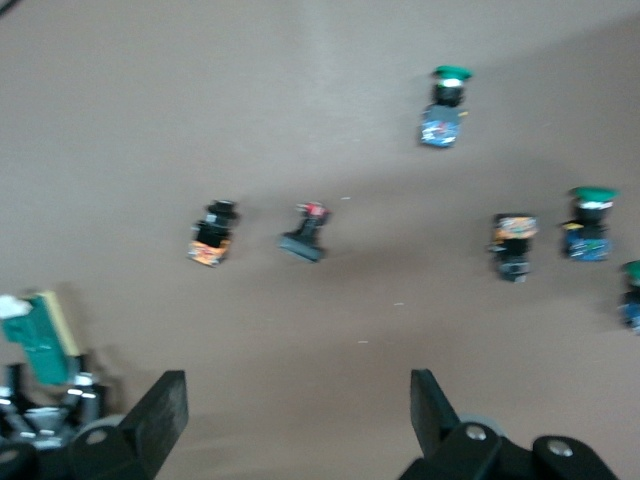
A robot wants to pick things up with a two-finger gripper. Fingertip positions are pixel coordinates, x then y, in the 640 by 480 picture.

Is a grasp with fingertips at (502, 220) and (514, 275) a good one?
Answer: No

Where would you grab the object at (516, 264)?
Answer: [[483, 246], [532, 247]]

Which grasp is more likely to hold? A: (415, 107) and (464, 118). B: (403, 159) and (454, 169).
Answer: A

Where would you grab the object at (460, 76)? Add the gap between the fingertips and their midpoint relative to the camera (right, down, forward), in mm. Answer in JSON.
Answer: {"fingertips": [[415, 103], [468, 113]], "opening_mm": 57, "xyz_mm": [127, -142, 411]}

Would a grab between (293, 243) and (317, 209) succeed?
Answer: No

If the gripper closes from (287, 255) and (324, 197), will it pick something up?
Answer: Yes

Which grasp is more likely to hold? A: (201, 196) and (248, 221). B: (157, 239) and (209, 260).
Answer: A

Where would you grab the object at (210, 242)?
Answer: [[193, 222], [238, 240]]

